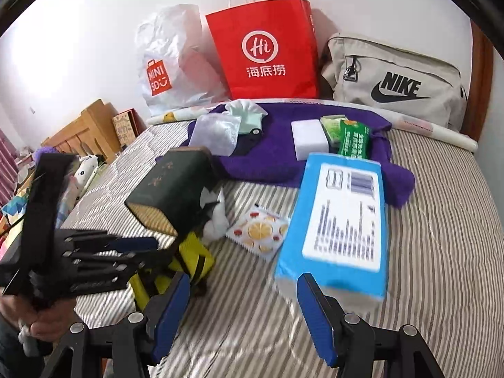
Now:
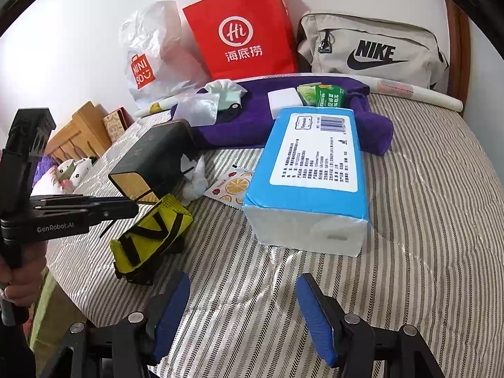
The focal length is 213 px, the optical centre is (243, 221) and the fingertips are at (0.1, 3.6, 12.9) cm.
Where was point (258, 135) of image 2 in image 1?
[281, 174]
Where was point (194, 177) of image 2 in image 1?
[214, 214]
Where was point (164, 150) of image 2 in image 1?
[184, 184]
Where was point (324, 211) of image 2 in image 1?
[348, 288]
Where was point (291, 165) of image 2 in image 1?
[322, 235]
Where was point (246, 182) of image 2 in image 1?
[269, 228]
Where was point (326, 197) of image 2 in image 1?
[352, 275]
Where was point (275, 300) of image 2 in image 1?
[292, 348]
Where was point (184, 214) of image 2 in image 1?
[206, 257]
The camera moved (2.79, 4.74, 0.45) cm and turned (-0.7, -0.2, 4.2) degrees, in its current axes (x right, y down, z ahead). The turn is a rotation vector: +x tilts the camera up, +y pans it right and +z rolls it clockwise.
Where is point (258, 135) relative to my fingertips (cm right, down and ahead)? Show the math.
Match in image 1: (281, 174)
Lens distortion: too large to triangulate
Depth ≈ 27.0 cm
Right of the camera ≈ 2.0 cm
Down from the camera ≈ -11.6 cm
From the fingertips = (right, down, depth) - fingertips = (2.0, -11.6, 27.0) - (0.1, 3.6, 12.9) = (1.9, -15.2, 14.1) cm
Between the fingers? no
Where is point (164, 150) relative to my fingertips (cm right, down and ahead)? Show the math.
Match in image 1: (184, 184)
Lens distortion: too large to triangulate
Depth ≈ 25.1 cm
Right of the camera ≈ -10.3 cm
Down from the camera ≈ -9.2 cm
From the fingertips = (right, down, depth) - fingertips = (-10.3, -9.2, 25.1) - (0.1, 3.6, 12.9) = (-10.4, -12.8, 12.2) cm
Between the fingers? no
